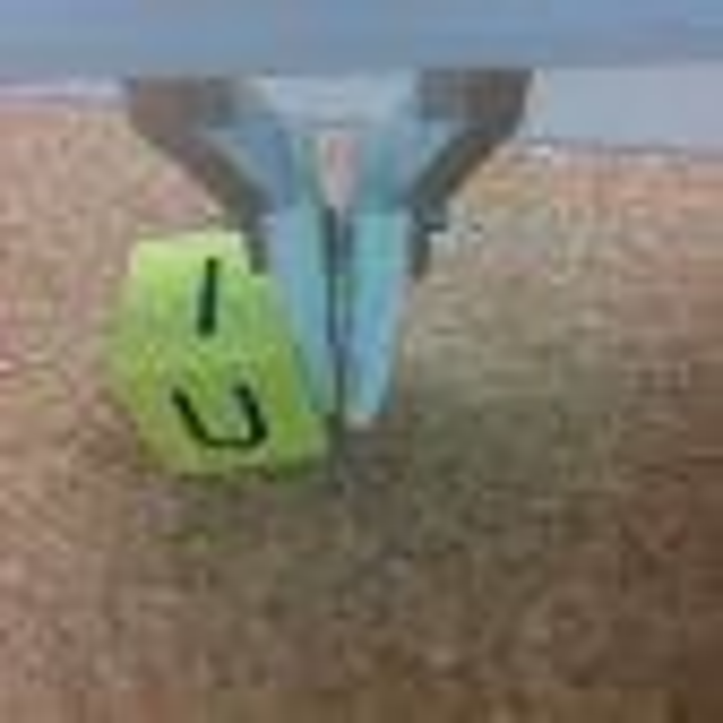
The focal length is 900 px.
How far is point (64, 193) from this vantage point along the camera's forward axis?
248 mm

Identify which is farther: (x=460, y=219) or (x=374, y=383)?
(x=460, y=219)

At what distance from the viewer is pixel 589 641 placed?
164 millimetres

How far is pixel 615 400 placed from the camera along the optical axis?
0.20 meters

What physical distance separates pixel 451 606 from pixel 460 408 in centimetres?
4.5

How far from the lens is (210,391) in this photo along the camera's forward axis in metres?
0.18

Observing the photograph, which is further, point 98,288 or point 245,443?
point 98,288

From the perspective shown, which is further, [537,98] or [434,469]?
[537,98]

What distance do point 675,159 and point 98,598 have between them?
6.94 inches

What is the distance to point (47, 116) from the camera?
0.27m

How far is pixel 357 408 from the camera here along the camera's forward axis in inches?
7.50

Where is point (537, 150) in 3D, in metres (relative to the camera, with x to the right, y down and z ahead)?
(0.045, -0.057, 0.244)

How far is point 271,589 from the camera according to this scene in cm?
17.3

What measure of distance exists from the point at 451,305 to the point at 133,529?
0.287 feet

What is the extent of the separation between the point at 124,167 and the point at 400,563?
0.467 feet

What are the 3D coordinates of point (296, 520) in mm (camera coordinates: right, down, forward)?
(-15, 32, 181)

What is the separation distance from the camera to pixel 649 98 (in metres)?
0.23
